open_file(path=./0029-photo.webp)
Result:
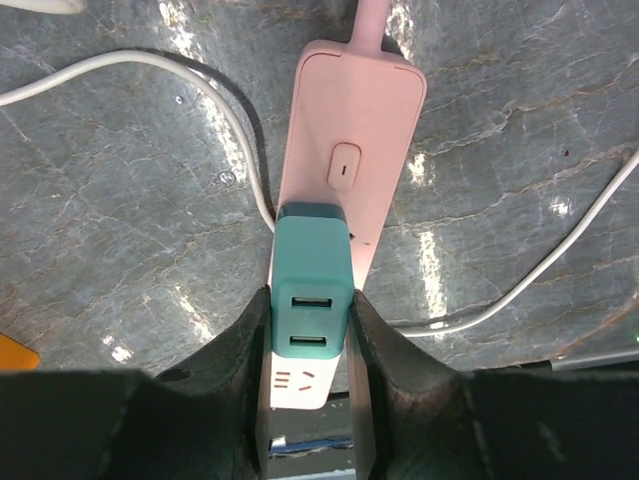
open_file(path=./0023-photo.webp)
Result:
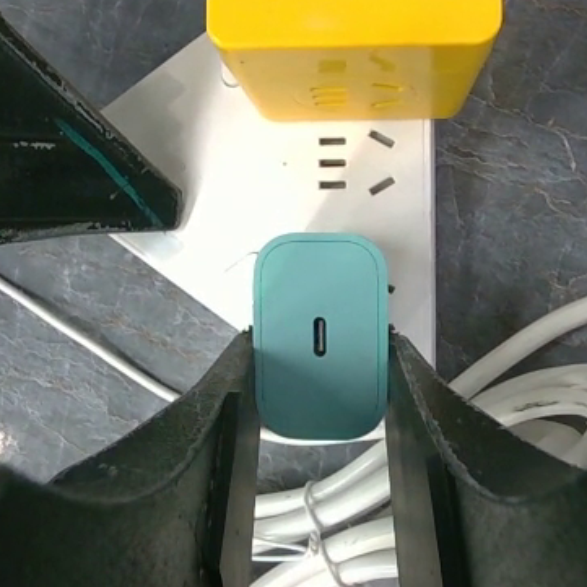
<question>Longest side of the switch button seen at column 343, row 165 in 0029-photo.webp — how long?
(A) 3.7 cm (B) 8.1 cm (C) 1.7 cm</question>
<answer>(C) 1.7 cm</answer>
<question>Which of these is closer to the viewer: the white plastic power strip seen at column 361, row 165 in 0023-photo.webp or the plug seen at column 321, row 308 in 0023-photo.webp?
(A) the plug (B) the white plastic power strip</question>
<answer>(A) the plug</answer>
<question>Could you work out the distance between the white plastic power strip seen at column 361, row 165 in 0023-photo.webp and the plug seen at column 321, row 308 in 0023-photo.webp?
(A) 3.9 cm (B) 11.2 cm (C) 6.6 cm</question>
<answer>(C) 6.6 cm</answer>
